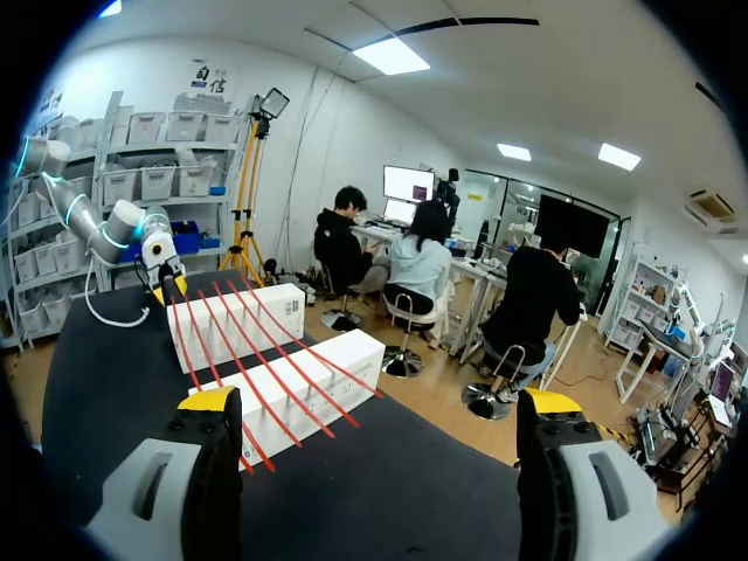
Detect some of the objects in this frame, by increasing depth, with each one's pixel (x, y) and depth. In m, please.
white cardboard box: [355, 351]; 0.341 m
white cardboard box: [285, 303]; 0.456 m
white storage bin: [220, 129]; 1.268 m
black stool: [482, 400]; 1.451 m
black stool: [399, 361]; 1.752 m
computer monitor: [403, 184]; 2.428 m
computer monitor: [396, 210]; 2.607 m

